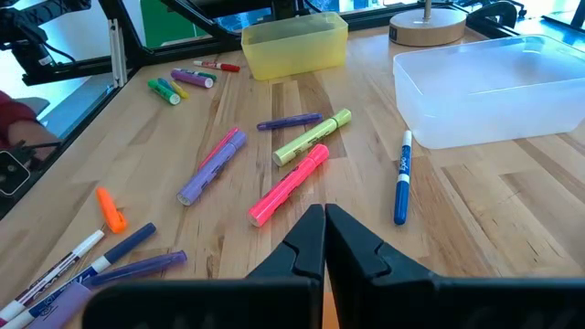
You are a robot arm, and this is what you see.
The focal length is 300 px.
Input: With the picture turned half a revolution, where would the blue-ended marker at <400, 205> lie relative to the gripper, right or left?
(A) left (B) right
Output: A
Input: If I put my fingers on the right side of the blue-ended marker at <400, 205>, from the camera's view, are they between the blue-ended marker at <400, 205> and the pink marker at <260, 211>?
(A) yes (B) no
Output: B
